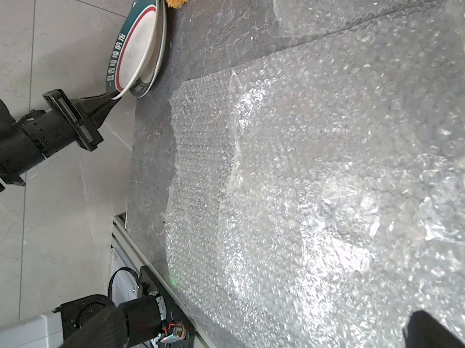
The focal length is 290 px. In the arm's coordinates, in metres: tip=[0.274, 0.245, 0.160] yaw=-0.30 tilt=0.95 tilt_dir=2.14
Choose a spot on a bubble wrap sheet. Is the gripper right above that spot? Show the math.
Bubble wrap sheet: at (445, 161)
Where the gripper would land: (431, 255)
Error right in the image ≈ 0.011 m
Error up in the image ≈ 0.058 m
Image right, in the arm's axes = (cos(yaw), sin(yaw)) = (cos(-0.30), sin(-0.30)) = (0.955, -0.296)
Image up, in the arm's axes = (-sin(yaw), cos(yaw)) = (0.296, 0.955)
Move = error right · image right + error up · image up = 0.011 · (0.955, -0.296) + 0.058 · (0.296, 0.955) = (0.028, 0.052) m
Target = tip + move = (0.274, 0.245) + (0.028, 0.052) = (0.302, 0.297) m
Distance to move = √(0.028² + 0.052²) = 0.059 m
Lined up (within 0.02 m)? 0.059 ≥ 0.02, so no
